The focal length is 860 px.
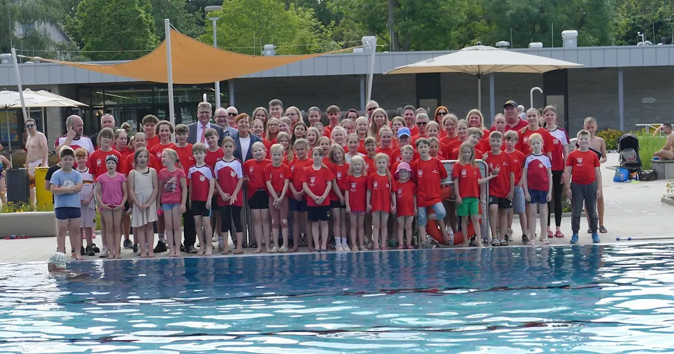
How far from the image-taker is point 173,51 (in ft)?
47.7

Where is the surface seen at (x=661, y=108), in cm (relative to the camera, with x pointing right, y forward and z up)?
(1422, 3775, 301)

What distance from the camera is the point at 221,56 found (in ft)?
48.7

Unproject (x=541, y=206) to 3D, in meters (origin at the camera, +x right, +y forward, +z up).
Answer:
(2.73, 11.48, -0.40)

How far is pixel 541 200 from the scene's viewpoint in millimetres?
11422

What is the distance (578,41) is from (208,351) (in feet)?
178

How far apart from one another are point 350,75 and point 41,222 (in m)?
23.7

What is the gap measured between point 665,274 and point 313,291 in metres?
3.64

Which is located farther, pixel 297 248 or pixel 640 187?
pixel 640 187

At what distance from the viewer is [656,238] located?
1135cm

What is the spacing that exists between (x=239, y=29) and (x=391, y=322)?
49490 mm

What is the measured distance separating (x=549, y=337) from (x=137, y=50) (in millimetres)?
52880

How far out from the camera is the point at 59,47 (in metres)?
59.1

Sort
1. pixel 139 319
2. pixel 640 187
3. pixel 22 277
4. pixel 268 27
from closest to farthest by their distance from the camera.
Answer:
pixel 139 319 → pixel 22 277 → pixel 640 187 → pixel 268 27

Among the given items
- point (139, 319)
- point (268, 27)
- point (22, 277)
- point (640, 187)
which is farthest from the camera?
point (268, 27)

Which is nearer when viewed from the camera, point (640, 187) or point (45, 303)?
point (45, 303)

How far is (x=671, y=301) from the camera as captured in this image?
7.62 meters

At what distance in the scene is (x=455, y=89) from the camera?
3794cm

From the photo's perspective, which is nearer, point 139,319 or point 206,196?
point 139,319

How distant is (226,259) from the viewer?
10.8m

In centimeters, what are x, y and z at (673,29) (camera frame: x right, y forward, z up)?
(2529, 6481, 1107)

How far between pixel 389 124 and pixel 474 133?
162 centimetres

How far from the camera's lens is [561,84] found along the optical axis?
125 ft
